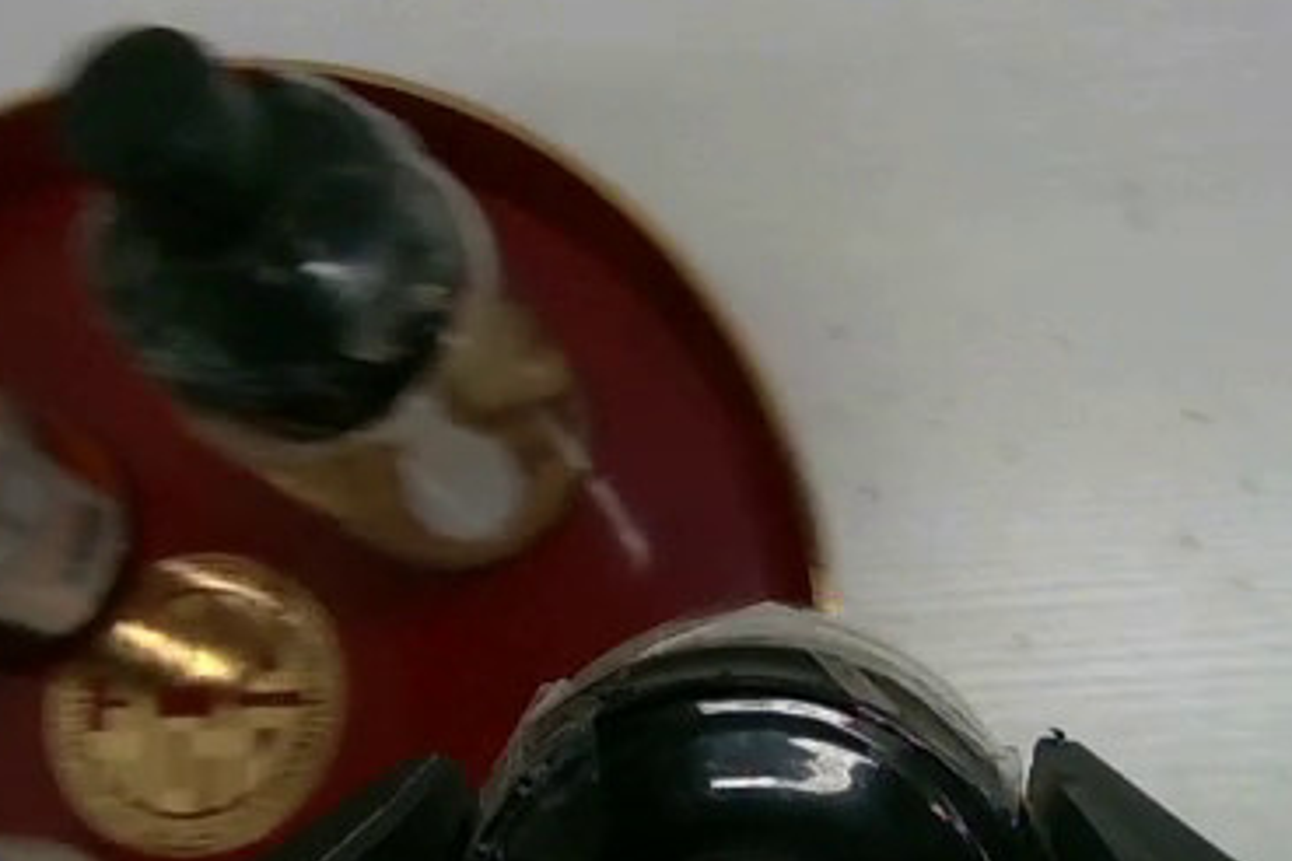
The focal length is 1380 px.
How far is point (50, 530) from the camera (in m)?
0.296
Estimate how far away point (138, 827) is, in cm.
31.2
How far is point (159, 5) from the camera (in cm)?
36.1
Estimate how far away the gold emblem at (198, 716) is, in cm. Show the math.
Actual size ~ 7.2 cm
Edges: (94, 832), (307, 595)
Size in the image = sqrt((307 - 94)**2 + (832 - 595)**2) = 319 px
Distance from the camera = focal length * actual size / size in the image = 1380 * 7.2 / 319 = 31.1 cm
